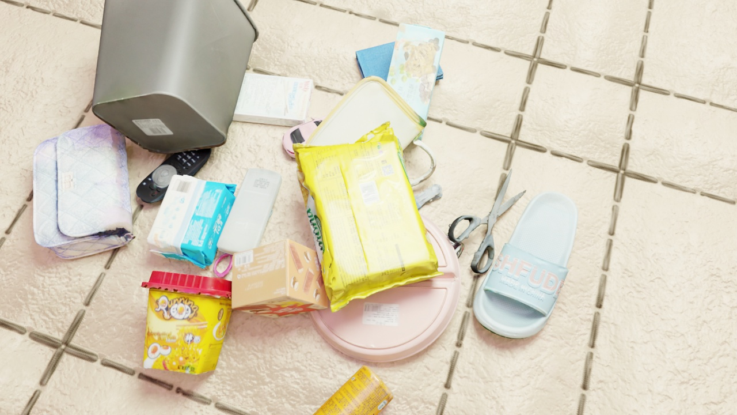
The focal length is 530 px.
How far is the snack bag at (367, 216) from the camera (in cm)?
71.9
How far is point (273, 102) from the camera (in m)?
0.883
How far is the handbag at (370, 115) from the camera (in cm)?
81.4
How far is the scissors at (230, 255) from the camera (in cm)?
80.1
